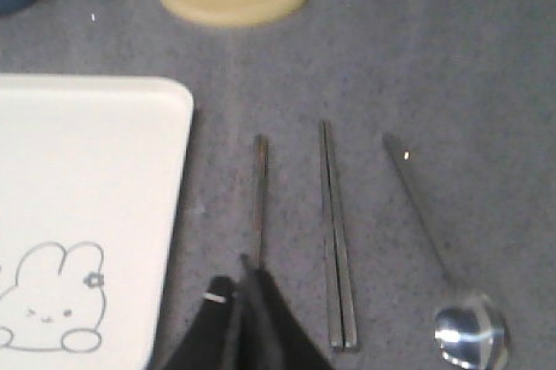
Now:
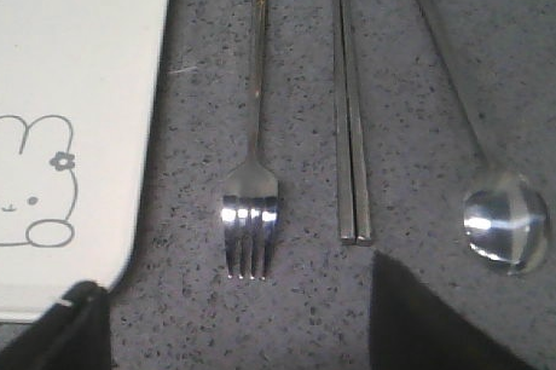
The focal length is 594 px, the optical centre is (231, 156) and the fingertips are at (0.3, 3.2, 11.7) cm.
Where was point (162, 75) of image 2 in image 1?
[180, 210]
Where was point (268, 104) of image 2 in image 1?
[268, 233]
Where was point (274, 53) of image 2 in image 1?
[273, 194]
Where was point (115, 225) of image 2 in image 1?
[137, 333]
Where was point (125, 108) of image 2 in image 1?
[147, 236]
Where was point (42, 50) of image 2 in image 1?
[80, 190]
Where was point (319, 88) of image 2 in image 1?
[310, 221]
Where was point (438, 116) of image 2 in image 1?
[410, 245]
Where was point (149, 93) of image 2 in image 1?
[168, 224]
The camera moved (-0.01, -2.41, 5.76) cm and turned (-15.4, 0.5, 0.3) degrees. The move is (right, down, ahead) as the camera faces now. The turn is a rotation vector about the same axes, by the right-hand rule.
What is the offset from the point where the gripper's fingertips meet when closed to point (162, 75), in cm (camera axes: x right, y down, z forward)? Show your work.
Match in image 1: (180, 210)
Lens distortion: small
Without the rotation = (180, 210) rotated by (15.4, -0.5, -0.3) degrees = (174, 49)
Disparity in y = 49 - 75 = -26 px
Pixels from centre = 49 - 156 = -107 px
Depth = (focal length * move down - pixels from centre * move ahead) / disparity = (594 * (-2.41) - (-107) * 5.76) / (-26) = (-1431.54 - (-616.32)) / (-26) = -815.22 / (-26) = 31.4 cm
Right of the camera = (x - centre x) * depth / focal length = (162 - 231) * 31.4 / 594 = -3.6 cm
Down from the camera = (y - centre y) * depth / focal length = (75 - 156) * 31.4 / 594 = -4.3 cm
Offset = (right, down, depth) - fingertips = (-3.6, -4.3, 31.4) - (0.3, 3.2, 11.7) = (-3.9, -7.5, 19.7) cm
Between the fingers? no
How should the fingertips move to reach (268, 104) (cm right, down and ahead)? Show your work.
Match in image 1: (268, 233)
Lens distortion: small
Without the rotation = (268, 233) rotated by (15.4, -0.5, -0.3) degrees = (263, 72)
Disparity in y = 72 - 104 = -32 px
Pixels from centre = 72 - 156 = -84 px
Depth = (focal length * move down - pixels from centre * move ahead) / disparity = (594 * (-2.41) - (-84) * 5.76) / (-32) = (-1431.54 - (-483.84)) / (-32) = -947.7 / (-32) = 29.6 cm
Right of the camera = (x - centre x) * depth / focal length = (268 - 231) * 29.6 / 594 = 1.8 cm
Down from the camera = (y - centre y) * depth / focal length = (104 - 156) * 29.6 / 594 = -2.6 cm
Offset = (right, down, depth) - fingertips = (1.8, -2.6, 29.6) - (0.3, 3.2, 11.7) = (1.5, -5.8, 17.9) cm
Between the fingers? no
